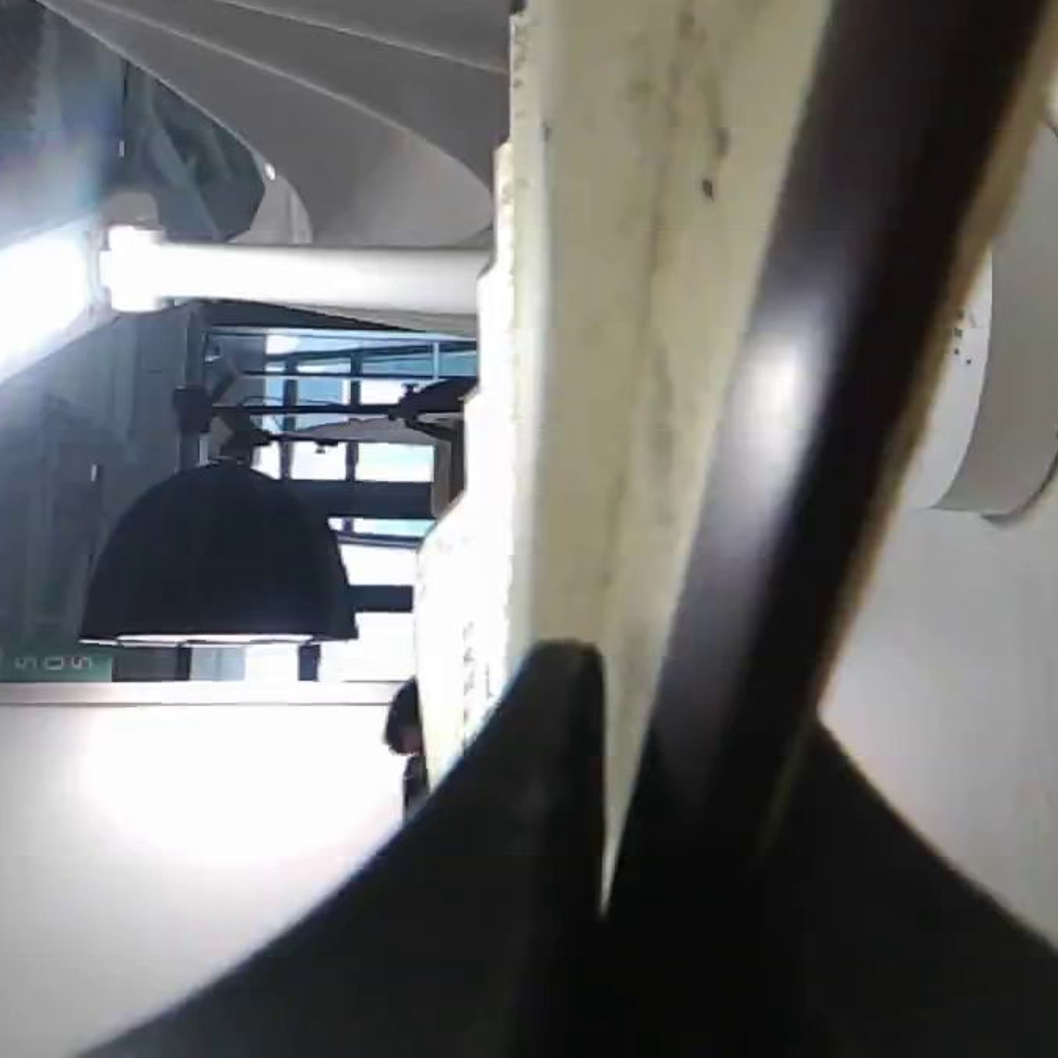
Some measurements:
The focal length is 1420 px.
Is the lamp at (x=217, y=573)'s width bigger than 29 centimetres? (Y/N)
Y

